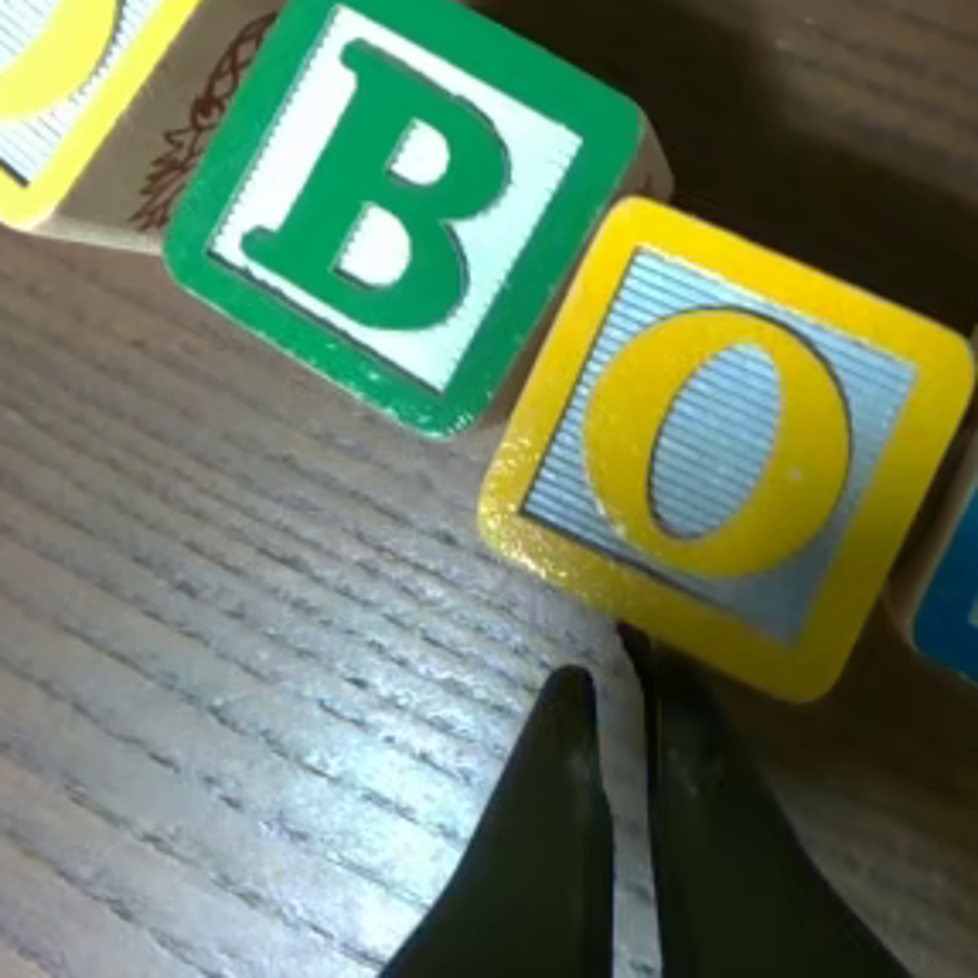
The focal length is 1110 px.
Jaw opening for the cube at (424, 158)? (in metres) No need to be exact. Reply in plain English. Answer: Around 0.03 m across.
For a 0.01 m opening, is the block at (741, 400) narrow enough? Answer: Nope
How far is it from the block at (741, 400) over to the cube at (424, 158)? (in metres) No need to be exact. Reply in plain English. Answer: That's roughly 0.03 m.
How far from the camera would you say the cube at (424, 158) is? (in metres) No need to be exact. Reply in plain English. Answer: Close to 0.09 m.
